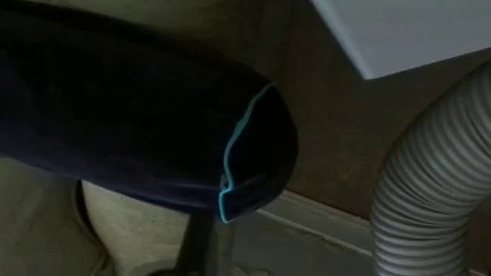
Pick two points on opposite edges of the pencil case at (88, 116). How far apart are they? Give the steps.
Actual span ≈ 16.5 cm
Edges: (70, 176), (119, 20)
Apparent span = sqrt((119 - 70)^2 + (176 - 20)^2) = 164 px
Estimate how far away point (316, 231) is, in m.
1.472
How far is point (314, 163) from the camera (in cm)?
147.1
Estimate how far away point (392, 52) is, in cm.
36.9
